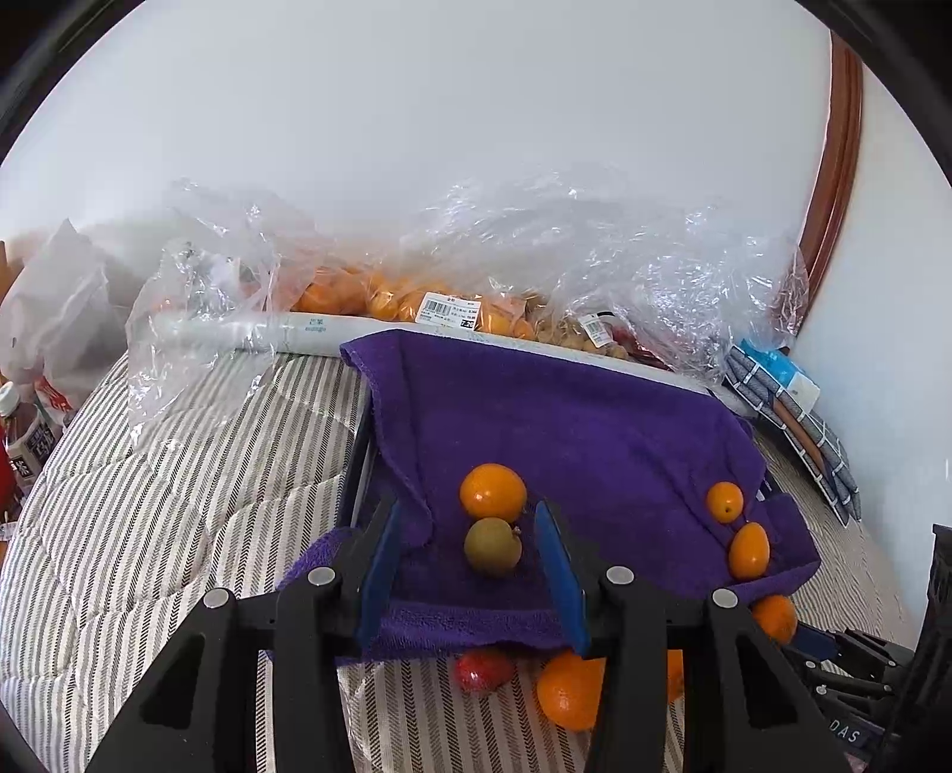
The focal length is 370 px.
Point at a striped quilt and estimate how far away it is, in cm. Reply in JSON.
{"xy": [229, 478], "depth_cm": 17.5}
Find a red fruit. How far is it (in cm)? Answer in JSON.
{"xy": [487, 669], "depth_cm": 11.6}
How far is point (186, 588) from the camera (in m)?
0.120
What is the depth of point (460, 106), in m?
0.287
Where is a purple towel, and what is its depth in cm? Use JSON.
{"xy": [629, 455], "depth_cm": 25.9}
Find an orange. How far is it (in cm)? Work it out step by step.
Position in the image: (491, 492)
Opposite edges: (459, 487), (527, 496)
Size in the image = sqrt((527 - 459)^2 + (496 - 487)^2) = 69 px
Real size: about 3.5 cm
Distance from the camera = focal length * real size / size in the image = 370 * 3.5 / 69 = 18.8 cm
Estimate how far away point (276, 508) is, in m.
0.172
